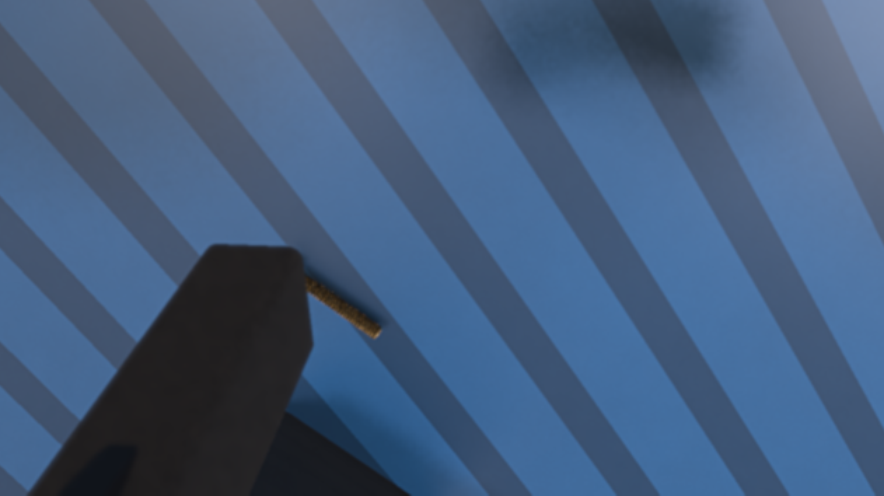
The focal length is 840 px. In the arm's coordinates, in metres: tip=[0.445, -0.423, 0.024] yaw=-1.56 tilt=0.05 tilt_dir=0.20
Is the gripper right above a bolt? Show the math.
Bolt: at (342, 307)
Going straight down, the gripper lands at: (626, 102)
Offset right in the picture ≈ -0.052 m
Offset up in the picture ≈ -0.043 m
Picture right, in the arm's axes = (cos(yaw), sin(yaw)) = (cos(-1.56), sin(-1.56)) = (0.011, -1.000)
Picture up, in the arm's axes = (-sin(yaw), cos(yaw)) = (1.000, 0.011)
Move = offset right × picture right + offset up × picture up = -0.052 × (0.011, -1.000) + (-0.043) × (1.000, 0.011) = (-0.044, 0.052) m
Target = tip + move = (0.445, -0.423) + (-0.044, 0.052) = (0.401, -0.371) m
Distance to move = √((-0.044)² + 0.052²) = 0.068 m
Lined up (within 0.02 m)? 0.068 ≥ 0.02, so no
